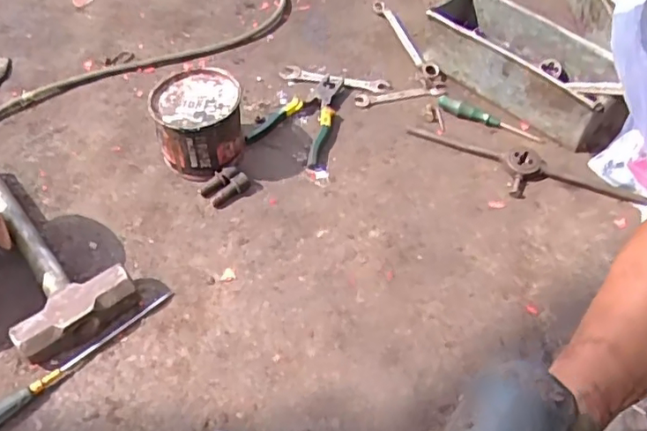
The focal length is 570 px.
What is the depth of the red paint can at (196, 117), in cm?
80.6
